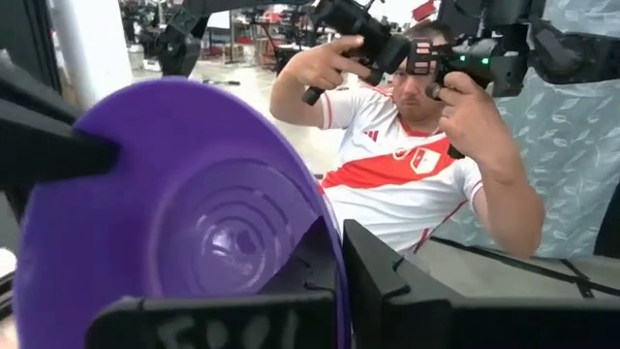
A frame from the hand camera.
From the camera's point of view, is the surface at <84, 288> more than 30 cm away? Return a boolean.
false
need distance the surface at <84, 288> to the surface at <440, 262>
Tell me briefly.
Around 211 cm, point to point.
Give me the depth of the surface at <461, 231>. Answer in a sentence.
It's about 206 cm away.
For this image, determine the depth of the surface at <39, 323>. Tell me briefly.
Maybe 12 cm.
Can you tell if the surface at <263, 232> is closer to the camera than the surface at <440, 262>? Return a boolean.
true
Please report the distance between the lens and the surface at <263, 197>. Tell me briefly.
15 cm or so.
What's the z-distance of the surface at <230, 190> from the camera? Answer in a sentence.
It's 15 cm away.
